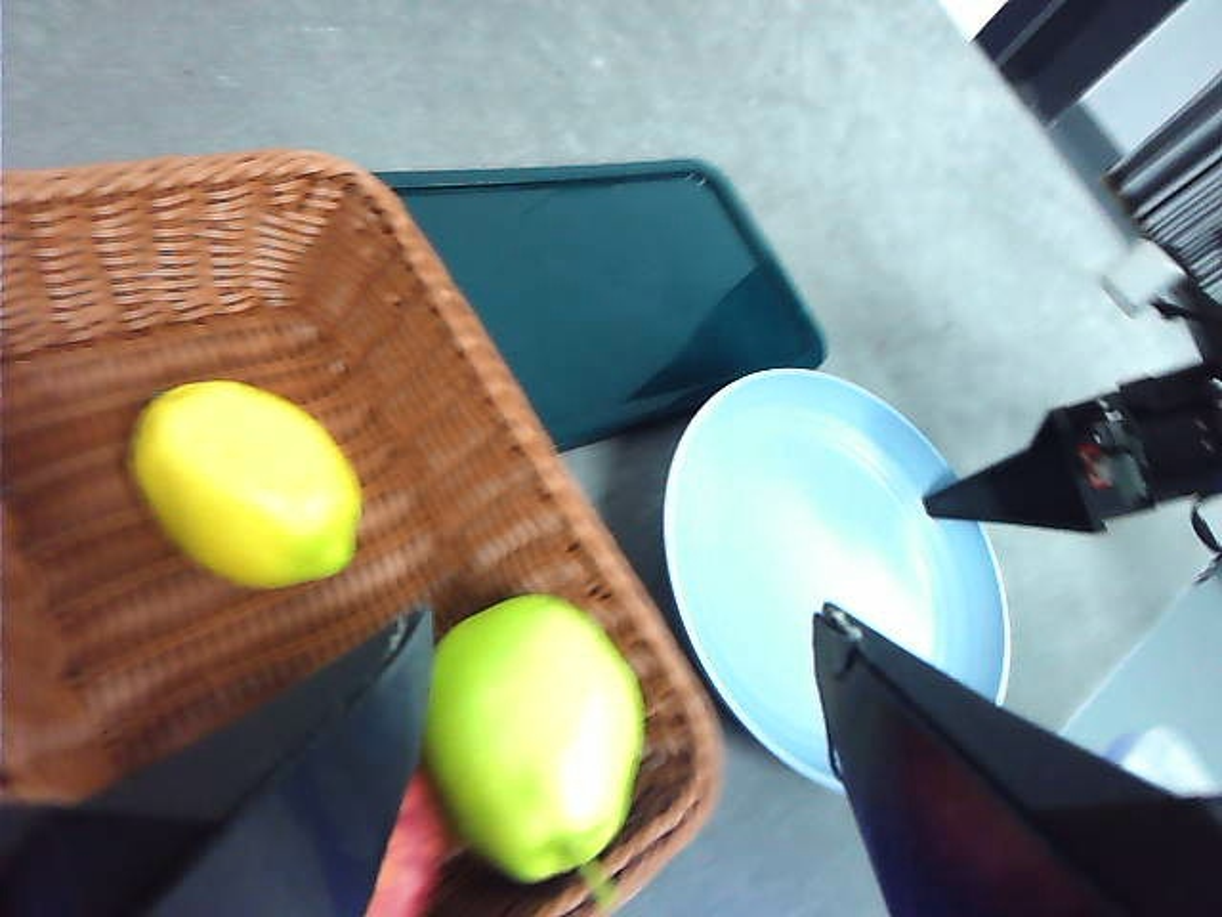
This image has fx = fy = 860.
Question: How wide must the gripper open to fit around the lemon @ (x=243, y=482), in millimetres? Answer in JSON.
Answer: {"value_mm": 79}

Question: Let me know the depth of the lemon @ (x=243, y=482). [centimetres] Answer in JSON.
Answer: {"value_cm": 27.1}

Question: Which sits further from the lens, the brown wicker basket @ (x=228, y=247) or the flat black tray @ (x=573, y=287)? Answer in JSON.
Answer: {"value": "flat black tray"}

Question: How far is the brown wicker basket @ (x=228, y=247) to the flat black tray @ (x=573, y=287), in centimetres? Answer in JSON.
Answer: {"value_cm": 17.6}

